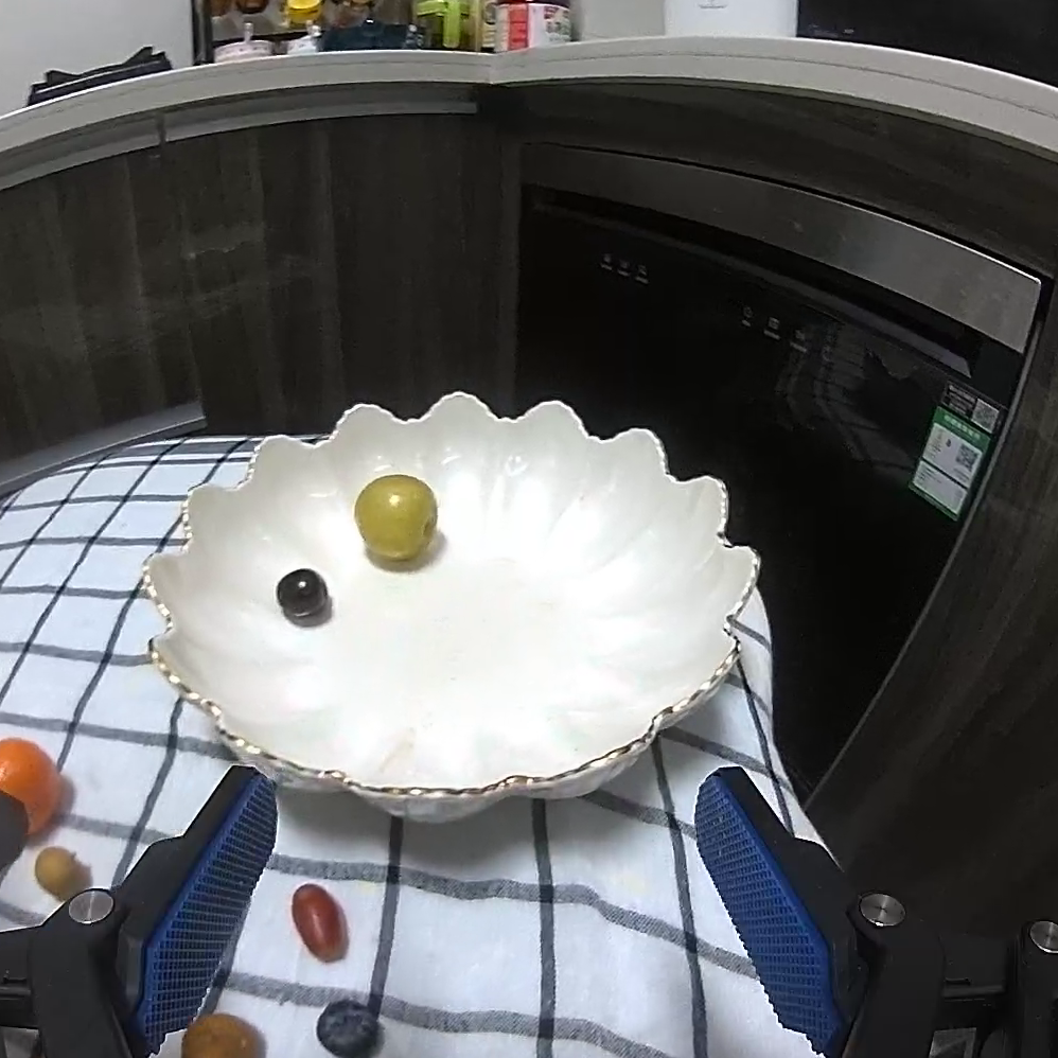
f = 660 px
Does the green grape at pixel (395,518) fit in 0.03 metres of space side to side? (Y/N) N
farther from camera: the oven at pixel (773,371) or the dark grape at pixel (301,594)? The oven
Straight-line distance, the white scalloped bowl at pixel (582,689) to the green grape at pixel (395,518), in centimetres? Approx. 13.8 centimetres
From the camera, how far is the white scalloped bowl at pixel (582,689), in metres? Approx. 0.305 metres
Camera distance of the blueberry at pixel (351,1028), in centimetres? Approx. 18.0 centimetres
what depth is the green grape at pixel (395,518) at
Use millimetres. Approx. 355 millimetres
